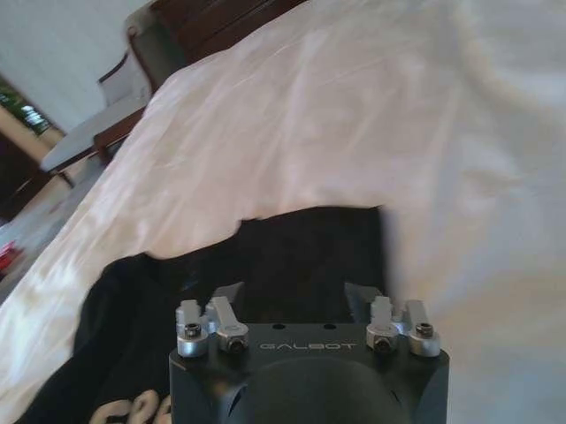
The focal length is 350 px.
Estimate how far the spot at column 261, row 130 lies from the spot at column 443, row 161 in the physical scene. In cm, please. 34.1 centimetres
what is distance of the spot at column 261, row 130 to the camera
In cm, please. 61.3 centimetres
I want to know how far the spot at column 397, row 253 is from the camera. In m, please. 0.315 metres
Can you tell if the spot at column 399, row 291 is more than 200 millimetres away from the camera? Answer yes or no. Yes
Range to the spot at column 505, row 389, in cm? 20.0 centimetres
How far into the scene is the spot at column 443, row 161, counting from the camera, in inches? 14.0 inches
